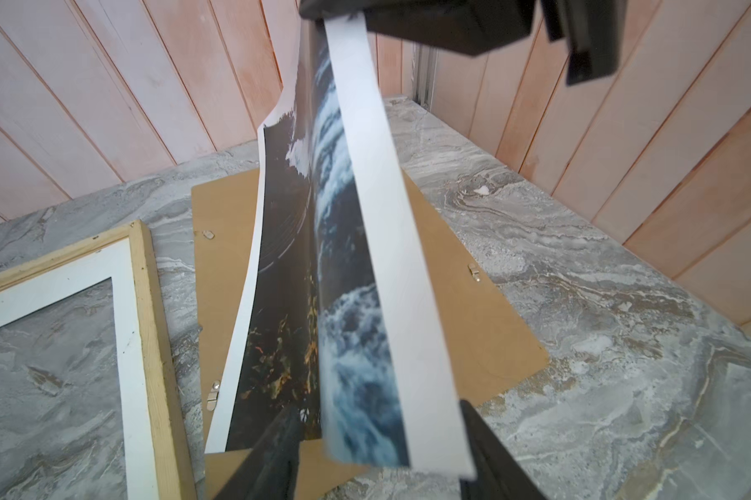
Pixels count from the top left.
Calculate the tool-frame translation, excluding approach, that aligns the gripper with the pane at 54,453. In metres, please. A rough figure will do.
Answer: The alignment correction needed for the pane at 54,453 in gripper coordinates is 0.26 metres to the left and 0.15 metres down.
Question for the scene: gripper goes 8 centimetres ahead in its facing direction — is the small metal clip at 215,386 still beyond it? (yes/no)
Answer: Yes.
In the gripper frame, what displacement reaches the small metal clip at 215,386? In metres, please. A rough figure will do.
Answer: Shift 0.14 metres to the left, 0.12 metres down and 0.12 metres forward.
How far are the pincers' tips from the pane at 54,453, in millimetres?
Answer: 311 millimetres, roughly.
